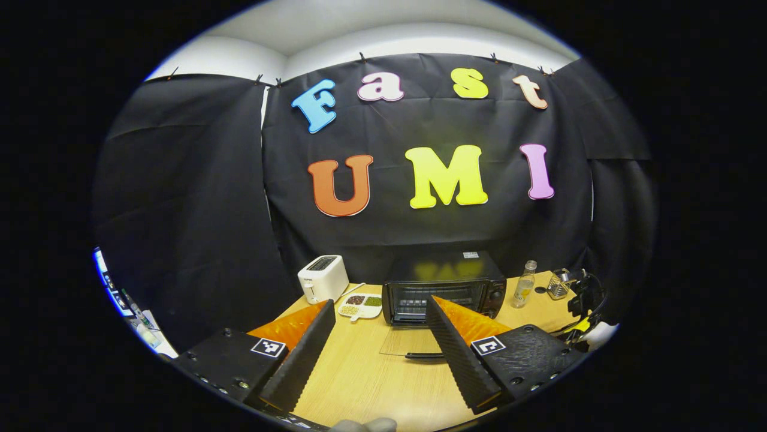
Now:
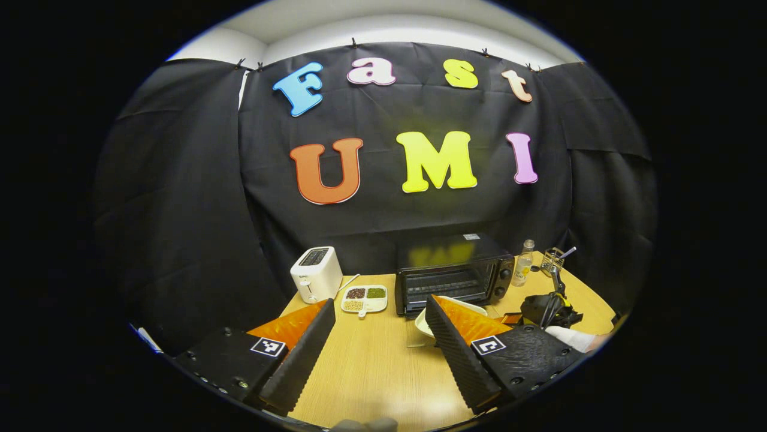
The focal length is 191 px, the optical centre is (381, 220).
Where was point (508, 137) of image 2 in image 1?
[522, 149]
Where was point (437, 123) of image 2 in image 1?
[446, 137]
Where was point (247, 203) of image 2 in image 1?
[270, 211]
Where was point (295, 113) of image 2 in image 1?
[312, 129]
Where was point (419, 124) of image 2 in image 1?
[428, 139]
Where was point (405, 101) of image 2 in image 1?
[414, 116]
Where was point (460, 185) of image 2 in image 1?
[469, 202]
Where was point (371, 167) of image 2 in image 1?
[381, 183]
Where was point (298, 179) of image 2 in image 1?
[314, 192]
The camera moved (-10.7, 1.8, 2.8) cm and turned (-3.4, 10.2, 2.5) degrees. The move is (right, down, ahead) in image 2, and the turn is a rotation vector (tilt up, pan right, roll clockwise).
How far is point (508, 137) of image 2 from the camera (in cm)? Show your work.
In image 1: (522, 149)
Lens distortion: too large to triangulate
Depth by eye ≈ 67.8 cm
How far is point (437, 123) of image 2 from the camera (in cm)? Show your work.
In image 1: (446, 137)
Lens distortion: too large to triangulate
Depth by eye ≈ 68.7 cm
